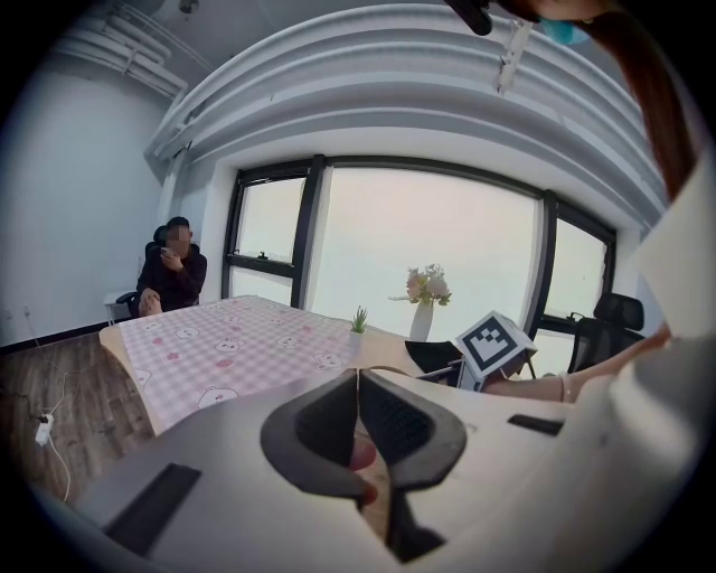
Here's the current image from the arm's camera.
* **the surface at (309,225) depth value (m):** 1.15
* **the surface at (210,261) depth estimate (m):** 1.29
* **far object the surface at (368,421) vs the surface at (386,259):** surface at (386,259)
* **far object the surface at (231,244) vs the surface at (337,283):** surface at (231,244)
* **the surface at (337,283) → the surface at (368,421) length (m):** 1.16
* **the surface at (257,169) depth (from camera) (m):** 1.27
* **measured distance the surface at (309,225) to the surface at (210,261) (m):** 1.06
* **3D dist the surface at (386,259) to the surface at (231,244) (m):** 1.50
